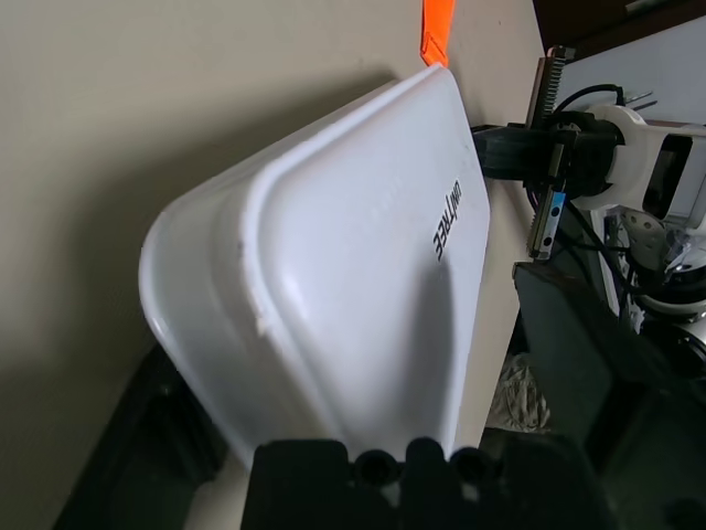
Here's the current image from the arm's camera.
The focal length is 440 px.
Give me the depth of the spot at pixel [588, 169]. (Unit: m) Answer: The camera is 0.242 m from the spot at pixel [588, 169].
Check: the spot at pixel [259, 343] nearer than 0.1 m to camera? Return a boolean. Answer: true
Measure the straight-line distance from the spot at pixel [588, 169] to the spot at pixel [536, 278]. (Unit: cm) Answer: It's about 17.2 cm.
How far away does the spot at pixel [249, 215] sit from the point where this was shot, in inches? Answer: It's about 2.7 in away.
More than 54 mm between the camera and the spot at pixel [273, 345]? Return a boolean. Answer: true
